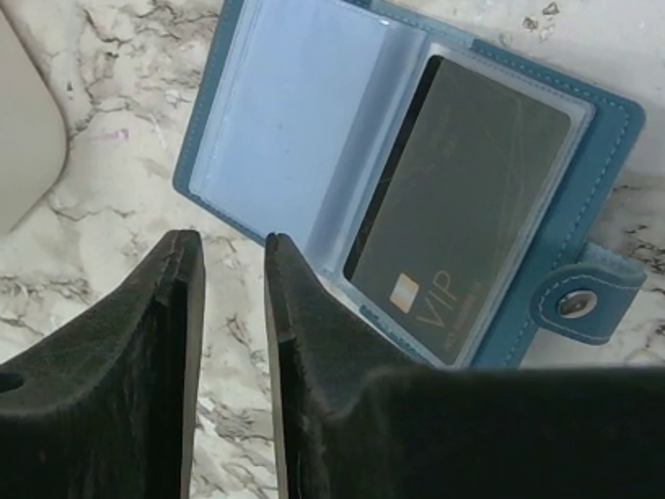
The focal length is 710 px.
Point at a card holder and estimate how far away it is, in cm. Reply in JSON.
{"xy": [317, 95], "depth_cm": 25.3}
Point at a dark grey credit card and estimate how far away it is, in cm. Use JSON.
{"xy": [480, 144], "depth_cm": 21.3}
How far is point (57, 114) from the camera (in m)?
0.333
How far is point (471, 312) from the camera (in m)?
0.213
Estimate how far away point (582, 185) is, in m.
0.192
